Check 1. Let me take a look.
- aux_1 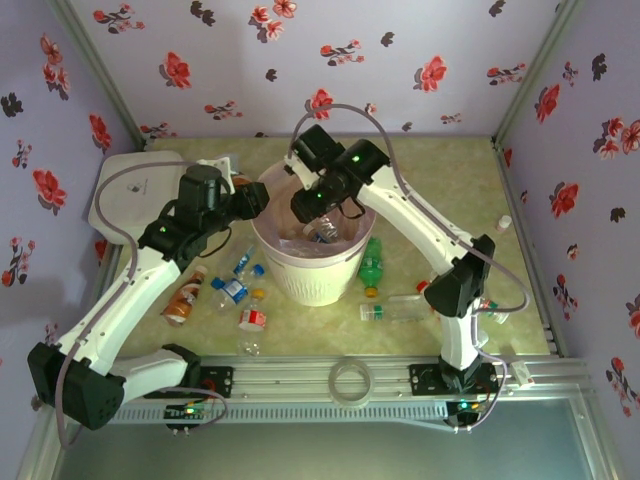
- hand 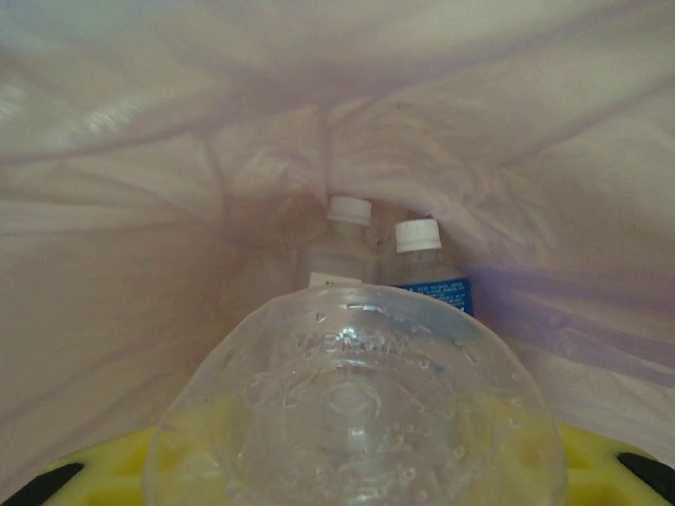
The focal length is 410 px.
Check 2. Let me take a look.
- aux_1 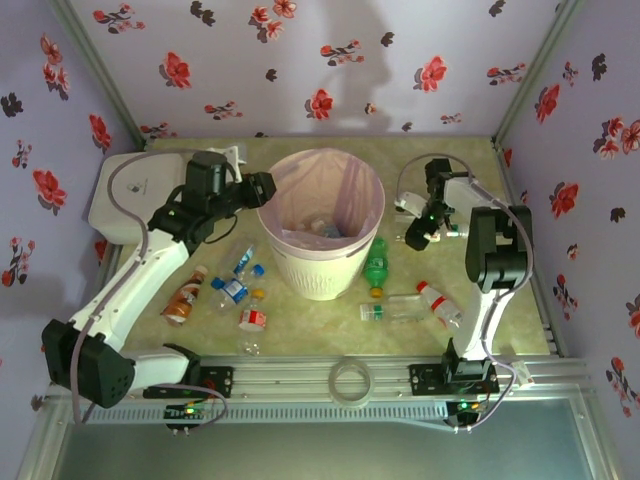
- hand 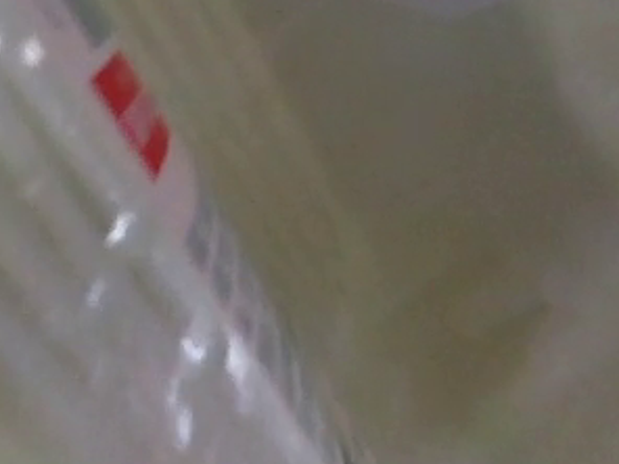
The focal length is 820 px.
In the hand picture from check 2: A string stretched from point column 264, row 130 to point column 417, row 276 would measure 3 cm.
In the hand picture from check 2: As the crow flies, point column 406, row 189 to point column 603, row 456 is 5 cm.
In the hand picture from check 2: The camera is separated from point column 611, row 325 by 11 cm.
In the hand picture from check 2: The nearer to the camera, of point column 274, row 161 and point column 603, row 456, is point column 274, row 161.
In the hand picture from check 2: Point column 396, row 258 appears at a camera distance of 10 cm.
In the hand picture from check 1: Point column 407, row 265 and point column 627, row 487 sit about 22 cm from each other.
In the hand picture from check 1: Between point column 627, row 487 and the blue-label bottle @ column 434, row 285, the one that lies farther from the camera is the blue-label bottle @ column 434, row 285.
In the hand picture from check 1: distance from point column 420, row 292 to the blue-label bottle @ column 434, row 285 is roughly 1 cm
